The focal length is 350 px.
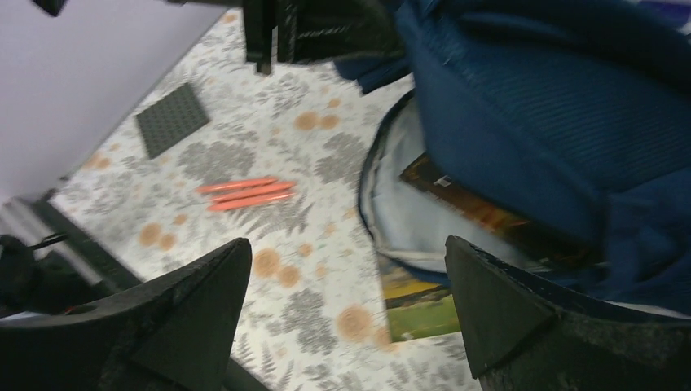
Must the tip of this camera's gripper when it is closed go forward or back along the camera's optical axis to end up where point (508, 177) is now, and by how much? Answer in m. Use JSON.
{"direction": "forward", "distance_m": 0.060}

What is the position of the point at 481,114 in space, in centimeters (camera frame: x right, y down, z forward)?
(7.2, -4.6, 19.1)

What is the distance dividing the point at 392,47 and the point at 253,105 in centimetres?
45.3

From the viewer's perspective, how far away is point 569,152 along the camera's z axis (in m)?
0.196

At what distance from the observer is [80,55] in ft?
2.217

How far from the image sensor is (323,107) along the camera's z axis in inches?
22.70

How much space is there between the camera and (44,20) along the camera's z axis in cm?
61.5

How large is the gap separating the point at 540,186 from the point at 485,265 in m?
0.131

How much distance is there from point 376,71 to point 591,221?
17.6 cm

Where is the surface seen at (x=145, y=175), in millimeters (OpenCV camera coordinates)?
(-356, -42, 613)

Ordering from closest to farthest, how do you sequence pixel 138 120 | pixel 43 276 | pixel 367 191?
pixel 367 191 → pixel 43 276 → pixel 138 120

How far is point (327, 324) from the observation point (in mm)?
416

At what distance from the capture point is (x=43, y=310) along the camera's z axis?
0.473m

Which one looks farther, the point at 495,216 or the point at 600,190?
the point at 495,216

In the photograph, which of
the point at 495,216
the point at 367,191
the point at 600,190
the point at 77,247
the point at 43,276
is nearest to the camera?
the point at 600,190

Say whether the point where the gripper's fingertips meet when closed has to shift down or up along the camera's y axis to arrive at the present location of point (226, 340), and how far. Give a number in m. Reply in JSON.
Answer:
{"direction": "down", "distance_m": 0.030}

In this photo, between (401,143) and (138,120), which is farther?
(138,120)

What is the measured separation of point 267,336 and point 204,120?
40.4cm

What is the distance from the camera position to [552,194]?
0.210m

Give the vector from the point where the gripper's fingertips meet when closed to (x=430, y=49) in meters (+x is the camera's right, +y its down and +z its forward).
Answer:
(0.045, -0.100, 0.042)

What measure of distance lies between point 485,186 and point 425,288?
0.691 ft

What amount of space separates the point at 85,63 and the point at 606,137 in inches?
33.84

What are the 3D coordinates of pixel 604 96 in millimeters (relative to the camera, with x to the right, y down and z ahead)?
(153, -62, 209)

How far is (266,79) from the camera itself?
2.123 ft

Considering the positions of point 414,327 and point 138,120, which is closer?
point 414,327

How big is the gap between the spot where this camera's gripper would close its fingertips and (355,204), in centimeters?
32.8

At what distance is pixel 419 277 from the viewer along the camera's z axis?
354 millimetres
